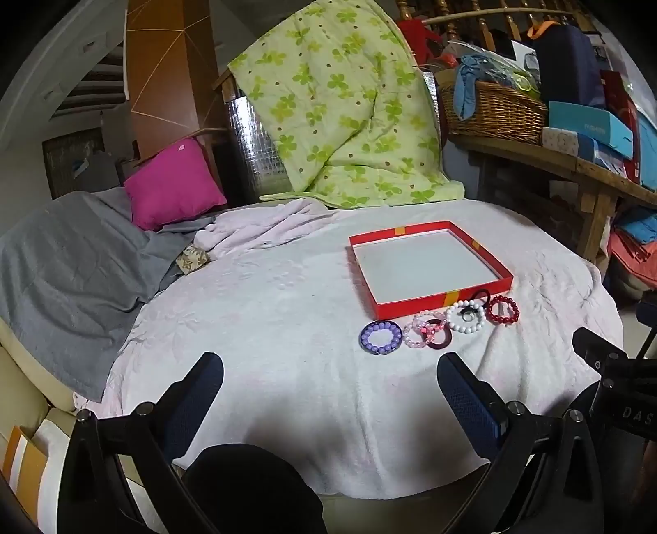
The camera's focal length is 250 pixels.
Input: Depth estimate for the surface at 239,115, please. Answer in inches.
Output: I'd say 39.6 inches.
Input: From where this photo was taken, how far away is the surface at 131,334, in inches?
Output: 18.8 inches, roughly.
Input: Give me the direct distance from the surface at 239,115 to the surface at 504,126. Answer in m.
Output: It's about 1.178 meters.
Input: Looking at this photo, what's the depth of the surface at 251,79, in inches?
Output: About 33.7 inches.
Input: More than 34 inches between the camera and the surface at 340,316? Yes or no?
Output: no
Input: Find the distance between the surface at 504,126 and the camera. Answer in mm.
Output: That's 602 millimeters.
